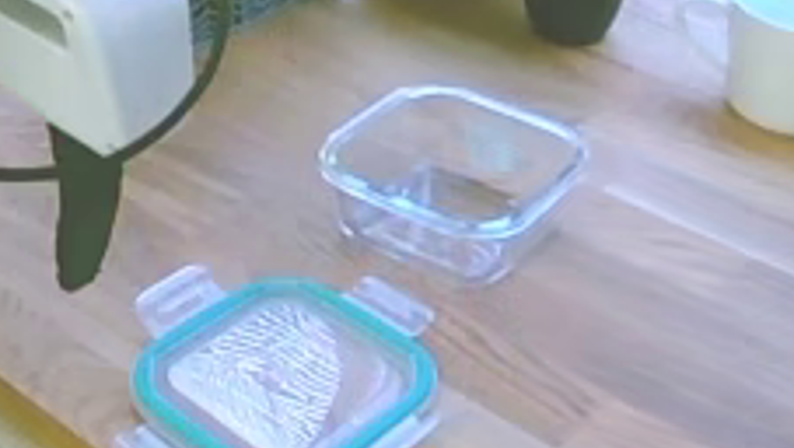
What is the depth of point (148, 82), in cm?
48.0
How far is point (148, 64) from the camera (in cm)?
47.7
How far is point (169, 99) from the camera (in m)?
0.49
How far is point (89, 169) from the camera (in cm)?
53.3
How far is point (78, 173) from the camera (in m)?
0.53
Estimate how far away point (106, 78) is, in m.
0.47
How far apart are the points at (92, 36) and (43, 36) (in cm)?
4.1
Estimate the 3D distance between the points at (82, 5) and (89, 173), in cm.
9.7
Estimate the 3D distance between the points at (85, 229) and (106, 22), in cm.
12.5
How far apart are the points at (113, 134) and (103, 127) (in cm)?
0.6
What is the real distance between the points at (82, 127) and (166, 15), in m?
0.06
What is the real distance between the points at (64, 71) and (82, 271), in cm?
11.1
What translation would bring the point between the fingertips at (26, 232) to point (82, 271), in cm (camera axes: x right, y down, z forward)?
3.1, 1.2, -3.9
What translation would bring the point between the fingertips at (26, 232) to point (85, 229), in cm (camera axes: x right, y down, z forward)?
3.5, -0.7, -5.5
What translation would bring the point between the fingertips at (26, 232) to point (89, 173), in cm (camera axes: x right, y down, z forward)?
4.0, -3.1, -7.5
